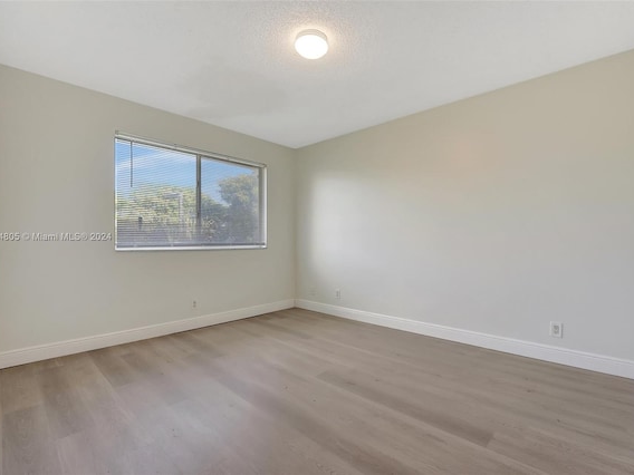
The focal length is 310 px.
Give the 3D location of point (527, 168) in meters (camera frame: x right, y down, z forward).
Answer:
(1.95, -0.64, 2.79)

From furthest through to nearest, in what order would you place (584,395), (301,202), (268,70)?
1. (301,202)
2. (268,70)
3. (584,395)

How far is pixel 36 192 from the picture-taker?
2785 mm

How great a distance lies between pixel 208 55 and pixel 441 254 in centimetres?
291

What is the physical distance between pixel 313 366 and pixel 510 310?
6.38ft

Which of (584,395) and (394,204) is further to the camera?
(394,204)

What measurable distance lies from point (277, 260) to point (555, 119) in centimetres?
370

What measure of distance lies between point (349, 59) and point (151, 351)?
3.20 m

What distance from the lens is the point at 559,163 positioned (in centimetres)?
262

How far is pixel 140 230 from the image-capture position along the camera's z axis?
11.1 feet

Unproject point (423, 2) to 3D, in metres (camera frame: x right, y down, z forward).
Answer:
(0.67, -1.47, 1.90)

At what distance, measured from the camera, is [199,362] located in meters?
2.75

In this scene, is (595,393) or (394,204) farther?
(394,204)

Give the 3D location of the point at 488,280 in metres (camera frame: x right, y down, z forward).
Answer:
(1.72, 0.43, 3.03)

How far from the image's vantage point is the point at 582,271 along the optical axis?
99.5 inches

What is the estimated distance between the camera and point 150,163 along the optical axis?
3482 mm

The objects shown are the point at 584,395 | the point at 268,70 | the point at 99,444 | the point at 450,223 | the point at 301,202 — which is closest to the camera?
the point at 99,444

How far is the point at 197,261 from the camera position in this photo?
150 inches

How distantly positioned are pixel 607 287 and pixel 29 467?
153 inches

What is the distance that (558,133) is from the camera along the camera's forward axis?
2.63 meters

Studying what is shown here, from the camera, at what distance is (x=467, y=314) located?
3.16 m

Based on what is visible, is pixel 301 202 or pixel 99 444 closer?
pixel 99 444

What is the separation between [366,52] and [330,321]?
307 cm
